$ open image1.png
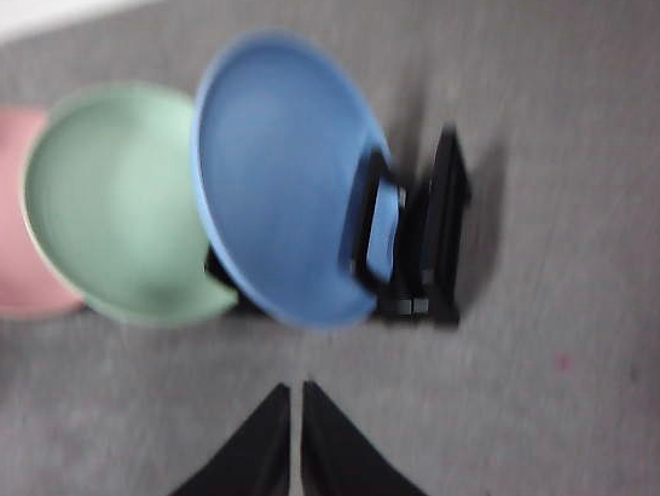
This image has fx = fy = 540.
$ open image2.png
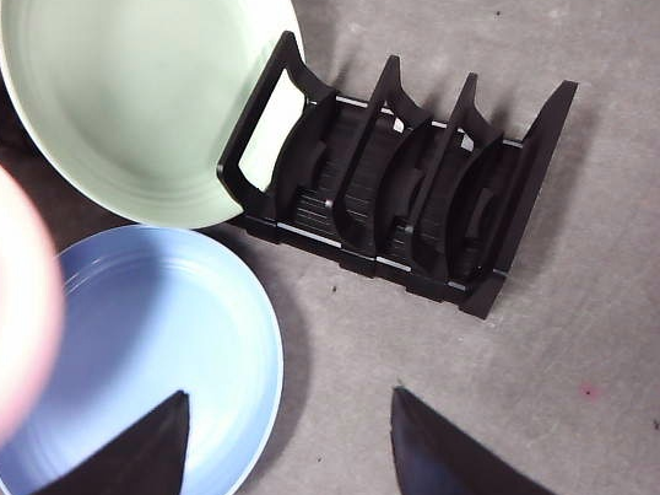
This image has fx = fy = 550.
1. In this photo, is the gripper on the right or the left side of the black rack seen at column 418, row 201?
left
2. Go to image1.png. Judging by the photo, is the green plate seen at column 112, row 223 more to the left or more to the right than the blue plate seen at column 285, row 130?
left
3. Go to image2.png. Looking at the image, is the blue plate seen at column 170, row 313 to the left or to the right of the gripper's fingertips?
left
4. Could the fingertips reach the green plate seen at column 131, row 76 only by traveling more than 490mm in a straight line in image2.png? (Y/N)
N
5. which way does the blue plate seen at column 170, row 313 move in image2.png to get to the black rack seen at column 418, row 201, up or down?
up
